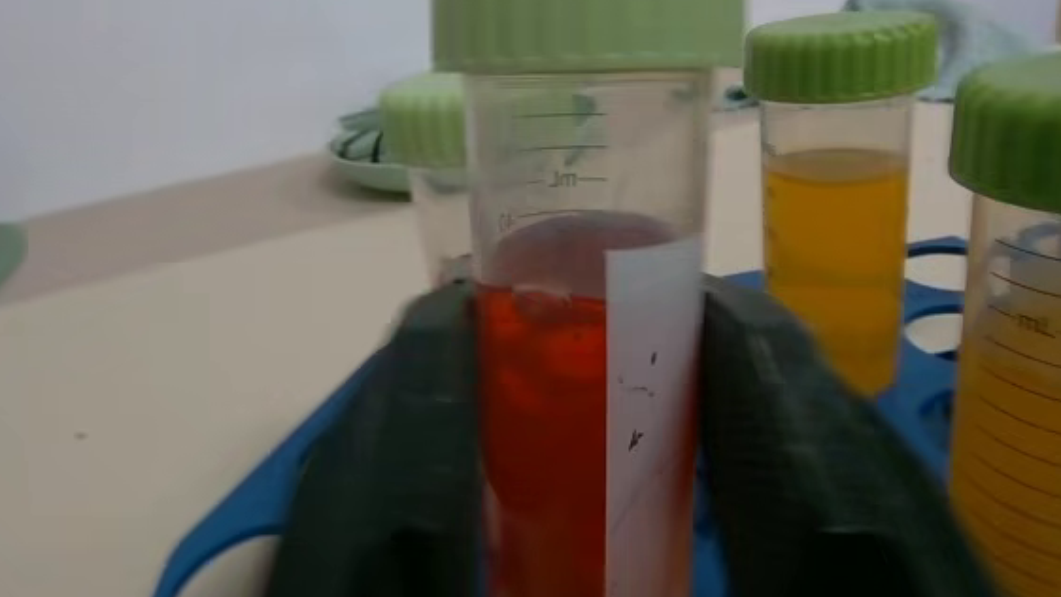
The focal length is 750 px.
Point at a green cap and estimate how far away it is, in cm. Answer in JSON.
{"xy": [589, 4], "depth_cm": 6.8}
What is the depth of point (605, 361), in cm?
7.7
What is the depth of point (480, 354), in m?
0.08
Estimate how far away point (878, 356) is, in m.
0.15
